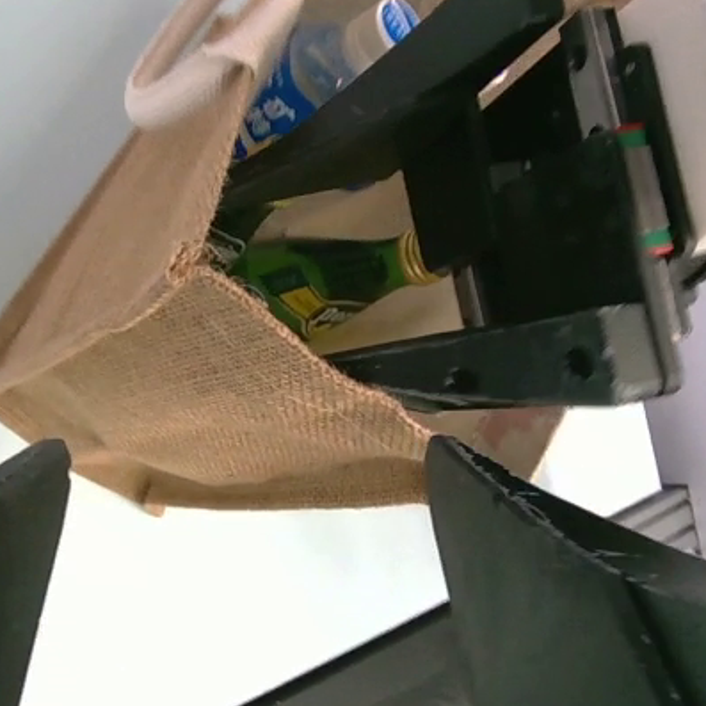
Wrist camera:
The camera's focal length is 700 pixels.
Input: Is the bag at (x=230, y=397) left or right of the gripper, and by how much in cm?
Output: 0.6 to the left
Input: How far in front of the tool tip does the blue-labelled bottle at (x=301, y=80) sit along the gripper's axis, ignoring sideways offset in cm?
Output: 23.2
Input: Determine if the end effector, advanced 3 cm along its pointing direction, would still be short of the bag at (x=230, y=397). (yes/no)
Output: yes
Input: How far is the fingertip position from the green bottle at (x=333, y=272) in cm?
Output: 22.7
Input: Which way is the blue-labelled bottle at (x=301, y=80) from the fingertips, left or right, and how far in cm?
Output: 2.6 to the right
